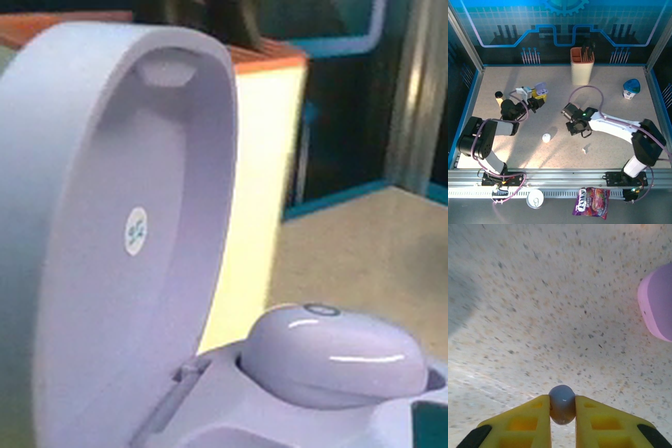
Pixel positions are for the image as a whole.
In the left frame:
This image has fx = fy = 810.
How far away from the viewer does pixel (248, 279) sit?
That's 43 cm.
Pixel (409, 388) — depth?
Looks like 9 cm.
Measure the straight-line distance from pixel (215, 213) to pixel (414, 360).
Around 3 cm.
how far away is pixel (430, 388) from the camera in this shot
Close to 9 cm.
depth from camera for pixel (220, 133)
Around 10 cm.
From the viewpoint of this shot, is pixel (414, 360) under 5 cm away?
No
